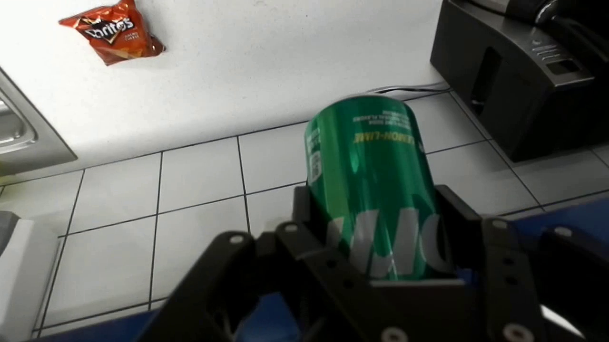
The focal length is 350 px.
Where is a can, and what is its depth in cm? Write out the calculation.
Pixel: (371, 161)
Edges: (317, 204), (431, 178)
Apparent span = √((431 − 317)² + (204 − 178)²) = 117 px
Actual span ≈ 4.9 cm
Distance from the camera = focal length × actual span ÷ apparent span = 350 × 4.9 ÷ 117 = 14.7 cm
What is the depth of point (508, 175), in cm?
78.8
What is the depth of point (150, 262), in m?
0.719
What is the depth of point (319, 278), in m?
0.088
